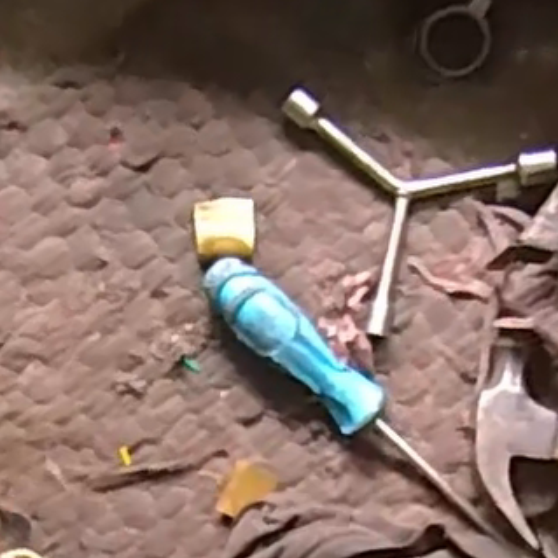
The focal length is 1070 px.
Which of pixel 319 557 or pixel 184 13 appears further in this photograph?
pixel 184 13

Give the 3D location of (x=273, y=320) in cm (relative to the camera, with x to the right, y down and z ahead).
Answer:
(-0.3, 2.1, 53.9)

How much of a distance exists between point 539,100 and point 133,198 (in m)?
0.227

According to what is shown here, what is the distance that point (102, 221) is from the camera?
0.572m

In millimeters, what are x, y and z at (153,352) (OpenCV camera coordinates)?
(-67, 39, 567)

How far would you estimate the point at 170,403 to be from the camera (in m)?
0.565

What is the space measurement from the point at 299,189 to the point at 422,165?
68 millimetres

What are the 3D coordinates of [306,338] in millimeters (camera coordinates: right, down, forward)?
(14, 30, 541)

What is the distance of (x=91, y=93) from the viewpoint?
57.7cm

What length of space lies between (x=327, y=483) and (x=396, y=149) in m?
0.181

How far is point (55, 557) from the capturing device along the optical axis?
0.555 meters

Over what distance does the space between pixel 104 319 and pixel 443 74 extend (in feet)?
0.746

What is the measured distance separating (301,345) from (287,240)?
0.063 metres

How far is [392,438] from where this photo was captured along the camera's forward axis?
1.812 feet

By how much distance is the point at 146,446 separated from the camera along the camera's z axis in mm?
563

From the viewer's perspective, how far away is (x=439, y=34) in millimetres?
594

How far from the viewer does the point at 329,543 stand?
0.537m

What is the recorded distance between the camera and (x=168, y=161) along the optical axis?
57.5 centimetres

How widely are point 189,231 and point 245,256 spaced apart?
0.036 metres
